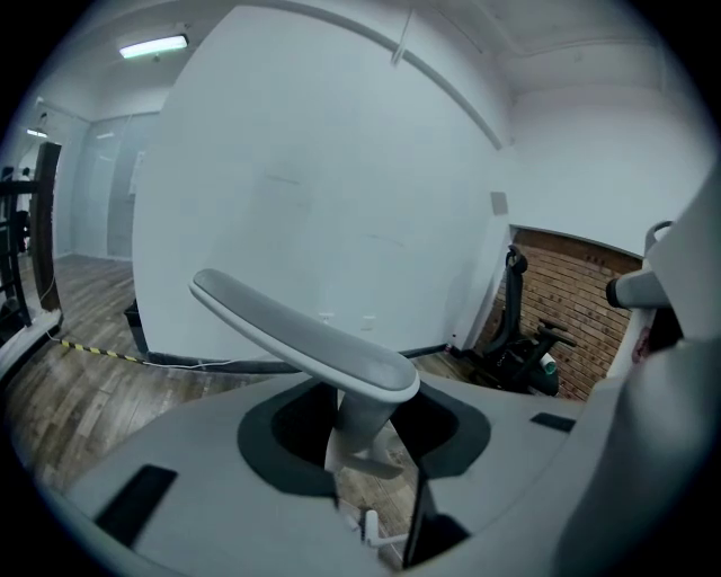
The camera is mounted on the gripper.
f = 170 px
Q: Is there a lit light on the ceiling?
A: Yes, a light is on at the upper left.
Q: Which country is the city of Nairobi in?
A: Nairobi is in Kenya.
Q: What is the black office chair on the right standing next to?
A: A brick wall section
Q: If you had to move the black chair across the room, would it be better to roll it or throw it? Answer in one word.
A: Roll
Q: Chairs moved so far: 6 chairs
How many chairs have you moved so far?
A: I have moved 6 chairs so far.
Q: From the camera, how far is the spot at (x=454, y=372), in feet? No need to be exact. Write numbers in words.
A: four feet
